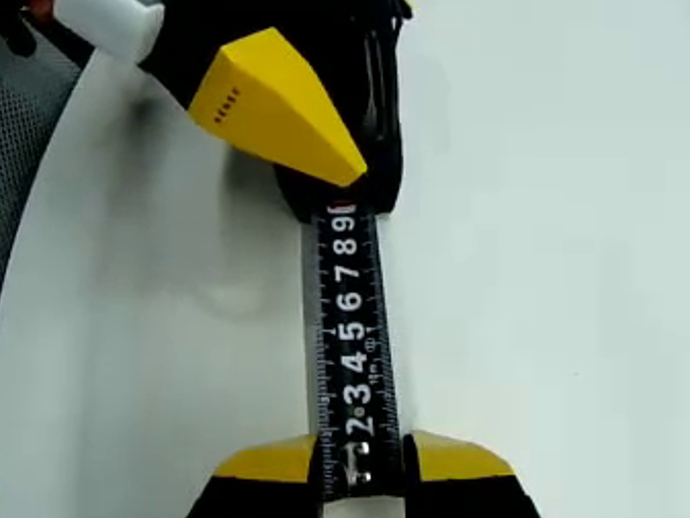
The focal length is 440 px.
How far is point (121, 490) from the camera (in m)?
0.12
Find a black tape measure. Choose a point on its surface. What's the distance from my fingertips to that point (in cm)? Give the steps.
Where the fingertips would meet: pixel (362, 430), depth ≈ 12.5 cm
Black tape measure: pixel (359, 430), depth ≈ 11.3 cm
Forward = object depth - fingertip depth = 11.3 - 12.5 = -1.2 cm
Right of the fingertips ≈ -0.1 cm
Down from the fingertips ≈ -0.6 cm
Total distance = sqrt(forward^2 + right^2 + down^2) = sqrt((-1.2)^2 + (-0.1)^2 + (-0.6)^2) = 1.3 cm
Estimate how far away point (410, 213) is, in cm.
16.5
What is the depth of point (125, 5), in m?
0.08
